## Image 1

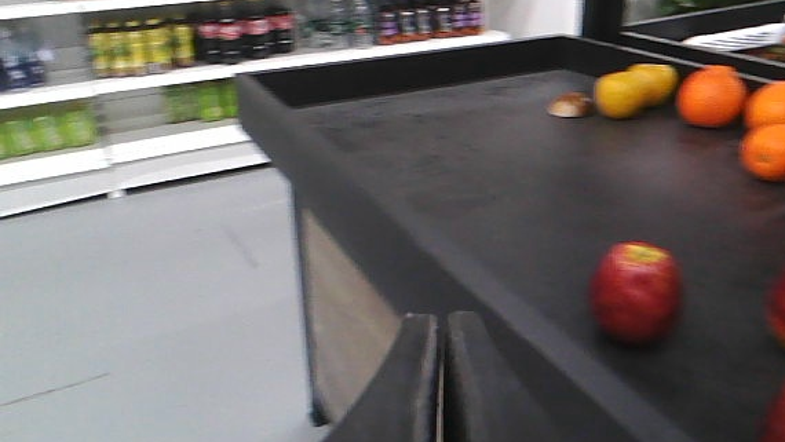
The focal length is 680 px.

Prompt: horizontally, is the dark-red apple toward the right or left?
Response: right

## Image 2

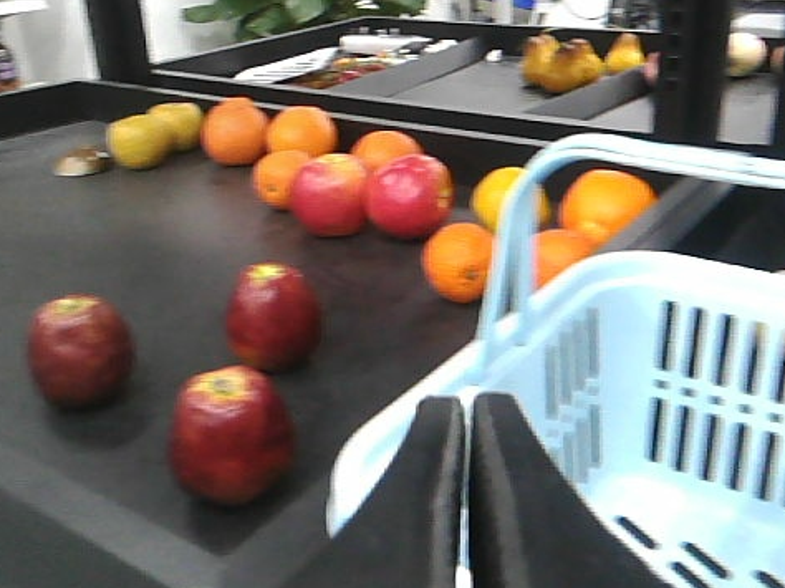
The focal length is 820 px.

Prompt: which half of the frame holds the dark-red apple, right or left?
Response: left

